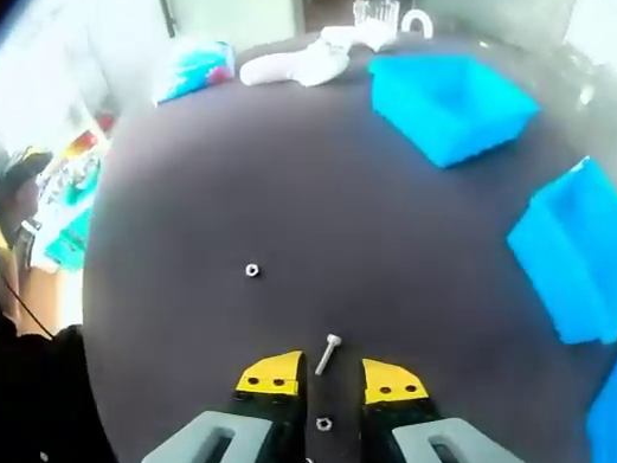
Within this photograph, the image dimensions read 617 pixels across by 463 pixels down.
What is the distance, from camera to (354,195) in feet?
0.595

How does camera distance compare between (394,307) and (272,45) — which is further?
(272,45)

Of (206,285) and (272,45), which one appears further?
(272,45)

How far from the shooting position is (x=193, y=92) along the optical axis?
12.06 inches

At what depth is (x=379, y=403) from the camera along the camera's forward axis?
2.65 inches

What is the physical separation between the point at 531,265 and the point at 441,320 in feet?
0.283

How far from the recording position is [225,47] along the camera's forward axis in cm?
26.8

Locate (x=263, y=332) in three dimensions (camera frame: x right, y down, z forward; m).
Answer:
(-0.028, 0.060, 0.141)

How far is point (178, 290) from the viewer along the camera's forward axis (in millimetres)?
159

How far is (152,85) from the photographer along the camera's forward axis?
0.292m

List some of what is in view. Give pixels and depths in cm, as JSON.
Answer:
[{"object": "nut", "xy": [323, 424], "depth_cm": 11.0}, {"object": "washer", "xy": [254, 270], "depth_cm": 16.1}, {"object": "dark table", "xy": [419, 265], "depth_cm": 15.0}, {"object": "screw", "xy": [327, 353], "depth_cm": 12.9}]

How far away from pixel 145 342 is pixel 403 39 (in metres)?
0.598

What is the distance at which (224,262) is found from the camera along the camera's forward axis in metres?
0.166

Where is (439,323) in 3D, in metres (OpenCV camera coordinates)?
(0.079, 0.056, 0.130)

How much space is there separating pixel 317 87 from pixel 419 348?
287 millimetres

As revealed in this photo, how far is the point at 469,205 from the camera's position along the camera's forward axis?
0.168 metres

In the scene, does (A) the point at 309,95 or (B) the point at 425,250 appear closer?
(B) the point at 425,250

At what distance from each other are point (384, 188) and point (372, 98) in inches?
5.22
